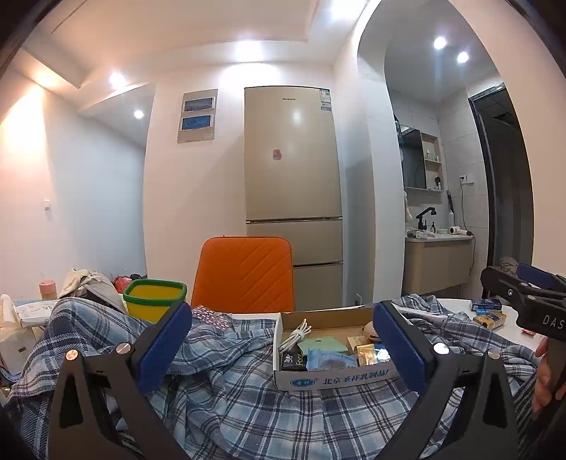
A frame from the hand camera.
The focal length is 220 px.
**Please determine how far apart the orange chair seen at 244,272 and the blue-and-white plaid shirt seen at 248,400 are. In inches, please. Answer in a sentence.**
The orange chair seen at 244,272 and the blue-and-white plaid shirt seen at 248,400 are 20.2 inches apart.

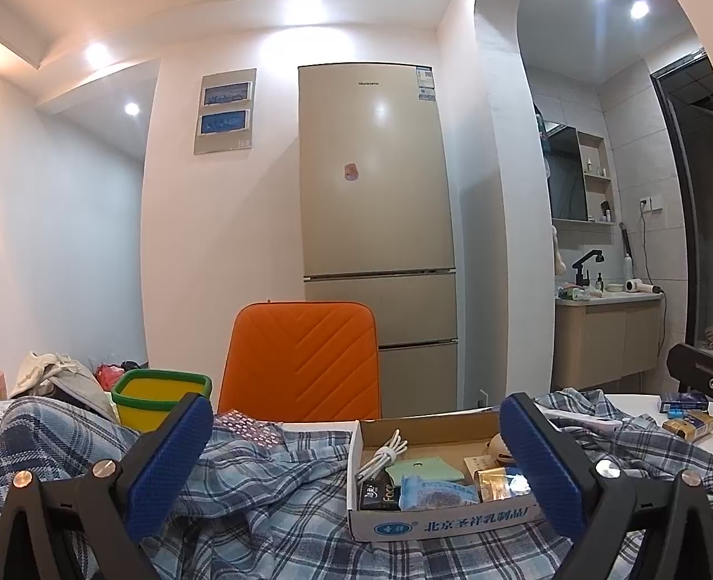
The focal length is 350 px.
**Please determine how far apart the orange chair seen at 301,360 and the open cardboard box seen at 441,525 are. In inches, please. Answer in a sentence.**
The orange chair seen at 301,360 and the open cardboard box seen at 441,525 are 20.8 inches apart.

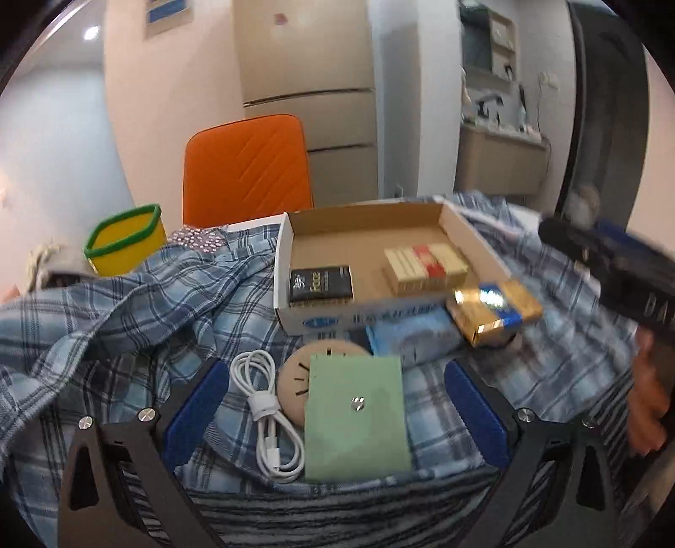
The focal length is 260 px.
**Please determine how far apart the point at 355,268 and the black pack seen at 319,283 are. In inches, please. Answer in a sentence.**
The point at 355,268 and the black pack seen at 319,283 are 2.6 inches apart.

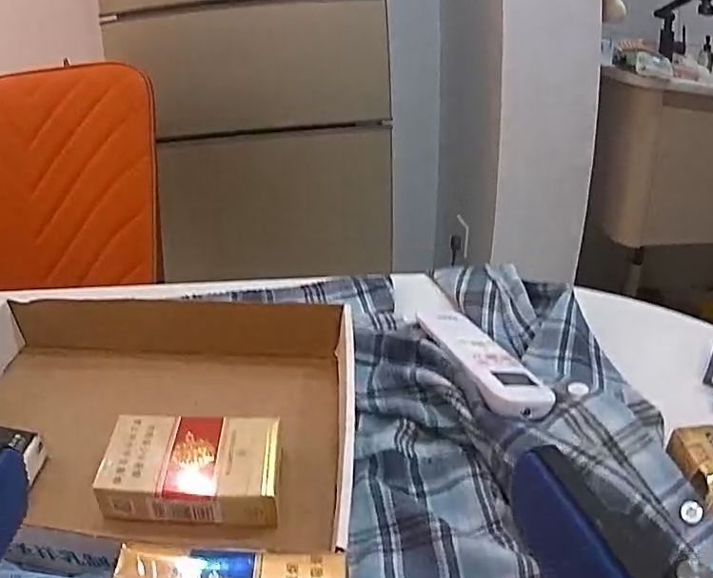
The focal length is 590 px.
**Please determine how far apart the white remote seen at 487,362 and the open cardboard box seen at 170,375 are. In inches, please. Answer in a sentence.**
The white remote seen at 487,362 and the open cardboard box seen at 170,375 are 7.8 inches apart.

